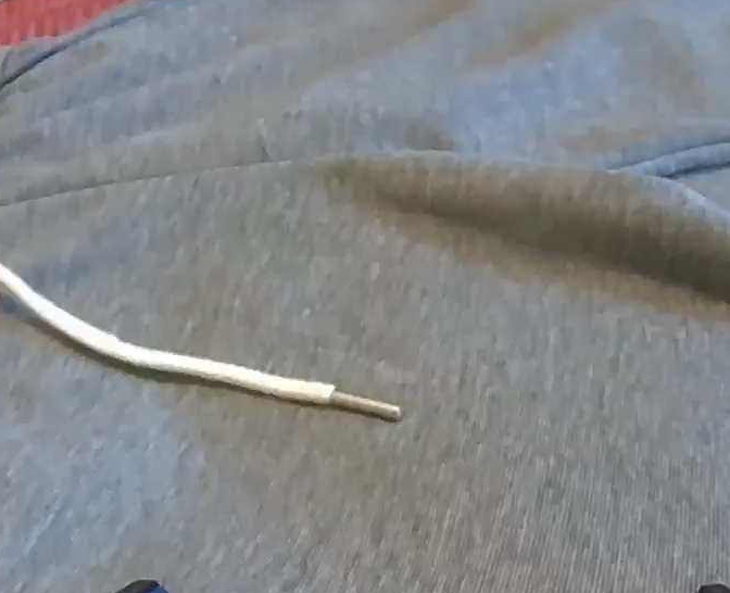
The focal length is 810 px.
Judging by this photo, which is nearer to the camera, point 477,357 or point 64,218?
point 477,357

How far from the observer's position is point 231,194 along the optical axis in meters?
0.303

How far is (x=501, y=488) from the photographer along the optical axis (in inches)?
8.50

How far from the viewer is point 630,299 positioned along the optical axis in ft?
0.846

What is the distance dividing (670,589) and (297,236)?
0.174 metres

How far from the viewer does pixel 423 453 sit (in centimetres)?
22.8

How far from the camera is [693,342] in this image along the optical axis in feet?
0.792

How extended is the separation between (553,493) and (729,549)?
0.050 meters

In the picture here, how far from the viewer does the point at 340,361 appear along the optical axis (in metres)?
0.257

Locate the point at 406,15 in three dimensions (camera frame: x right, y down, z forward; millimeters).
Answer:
(22, -165, 461)

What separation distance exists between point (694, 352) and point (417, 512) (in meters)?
0.100

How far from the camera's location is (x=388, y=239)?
0.288 m

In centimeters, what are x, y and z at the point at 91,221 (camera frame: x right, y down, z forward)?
(-10.5, -3.1, 30.3)

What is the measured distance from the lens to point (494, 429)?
230 mm

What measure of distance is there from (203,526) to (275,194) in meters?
0.131

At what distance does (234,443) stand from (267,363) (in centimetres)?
3.2

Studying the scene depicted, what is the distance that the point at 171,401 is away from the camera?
0.251 m

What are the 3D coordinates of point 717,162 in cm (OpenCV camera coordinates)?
(14.1, -5.7, 30.8)

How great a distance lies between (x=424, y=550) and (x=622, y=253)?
0.407 feet
